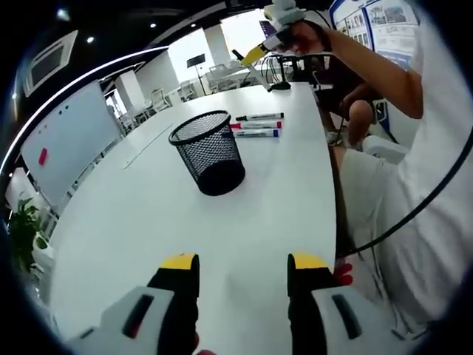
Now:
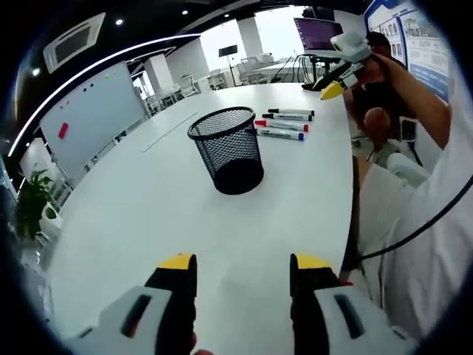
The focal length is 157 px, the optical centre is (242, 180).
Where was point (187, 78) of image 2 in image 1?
[157, 92]
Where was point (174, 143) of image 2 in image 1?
[153, 156]
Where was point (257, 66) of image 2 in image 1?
[226, 73]
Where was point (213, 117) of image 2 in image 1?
[191, 123]
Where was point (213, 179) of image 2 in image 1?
[197, 182]
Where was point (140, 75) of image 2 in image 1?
[112, 94]
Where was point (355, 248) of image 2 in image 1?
[345, 232]
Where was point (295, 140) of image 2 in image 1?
[271, 138]
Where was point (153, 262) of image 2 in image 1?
[150, 274]
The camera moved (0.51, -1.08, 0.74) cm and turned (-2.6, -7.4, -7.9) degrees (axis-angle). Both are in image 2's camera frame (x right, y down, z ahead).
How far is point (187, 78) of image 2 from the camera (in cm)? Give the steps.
Same point in image 1: (157, 92)
Lens distortion: too large to triangulate
Depth ≈ 317.0 cm
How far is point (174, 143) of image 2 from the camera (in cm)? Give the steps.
Same point in image 1: (153, 156)
Lens distortion: too large to triangulate
Depth ≈ 42.0 cm
